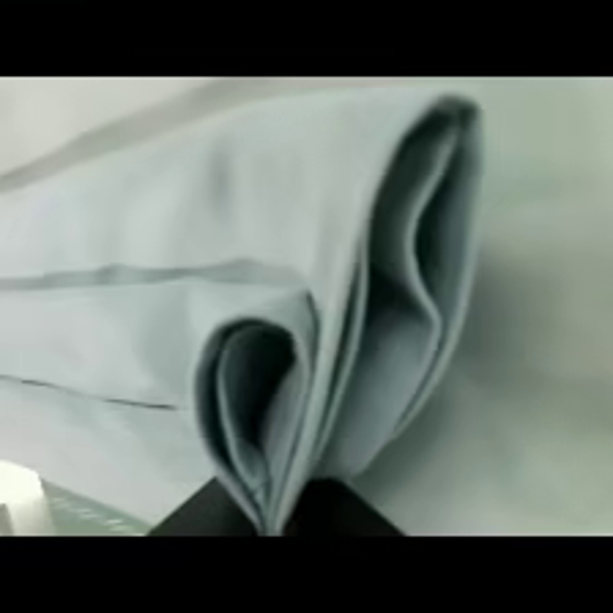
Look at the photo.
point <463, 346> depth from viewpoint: 6.3 in
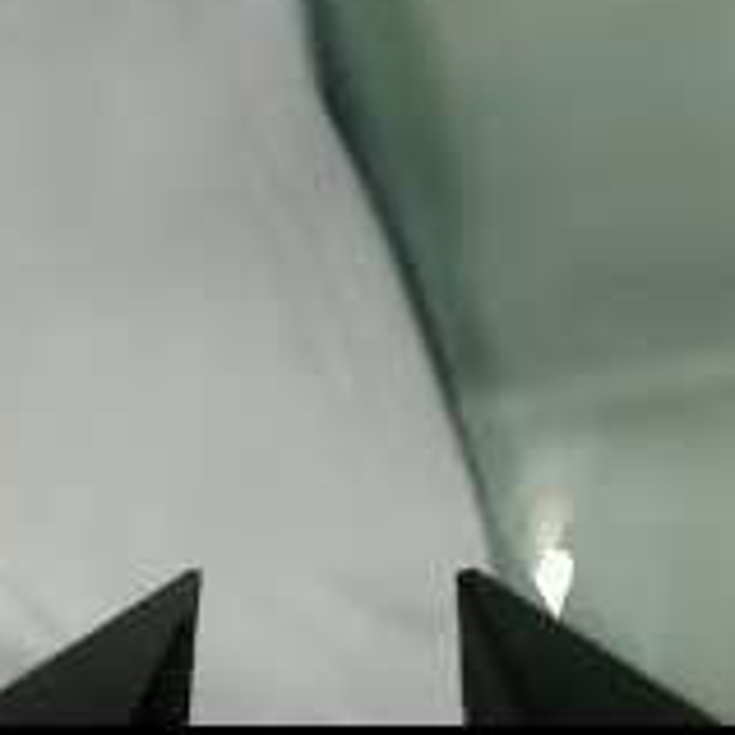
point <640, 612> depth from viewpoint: 8.2 in
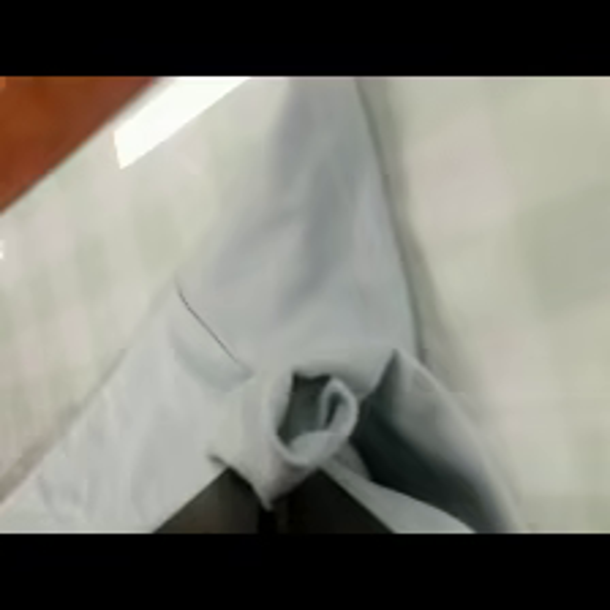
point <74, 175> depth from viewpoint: 17.3 in
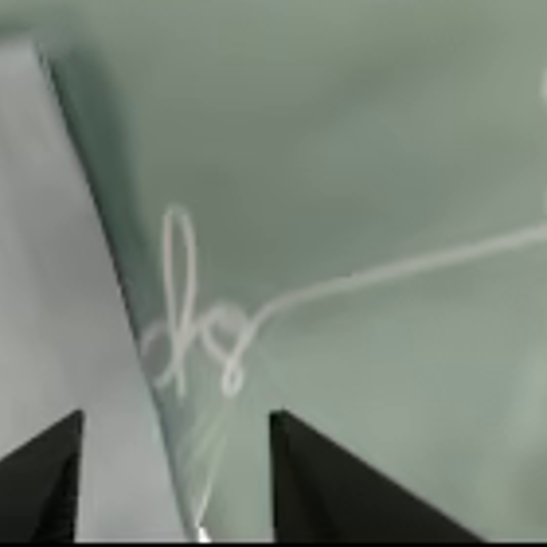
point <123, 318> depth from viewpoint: 8.4 in
